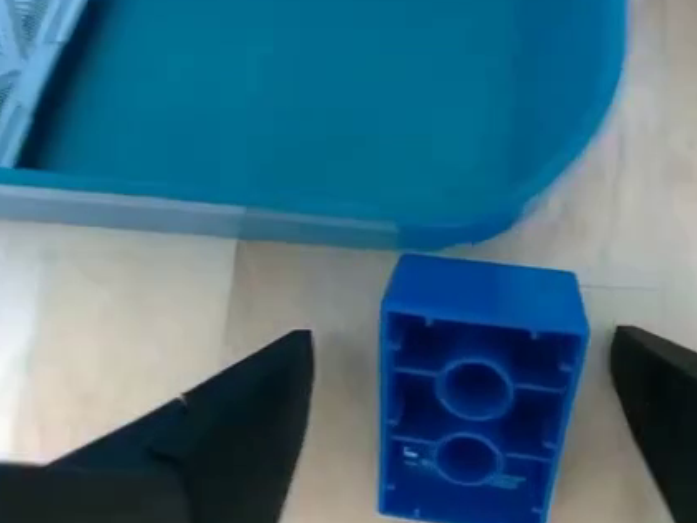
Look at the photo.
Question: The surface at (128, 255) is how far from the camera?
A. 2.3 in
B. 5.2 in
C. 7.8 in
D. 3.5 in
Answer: B.

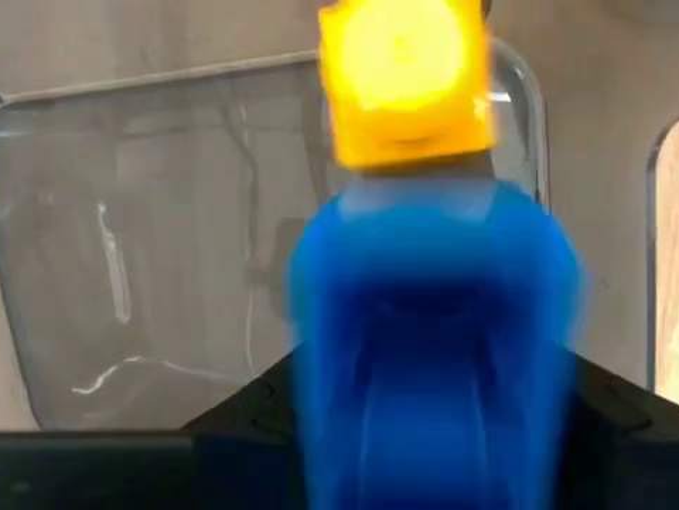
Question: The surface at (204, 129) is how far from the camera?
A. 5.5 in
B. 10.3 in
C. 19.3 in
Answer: A.

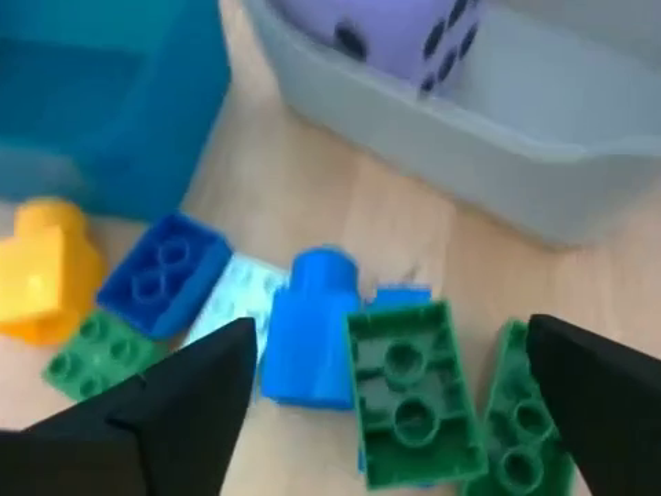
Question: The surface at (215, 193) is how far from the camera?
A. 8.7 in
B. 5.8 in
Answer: A.

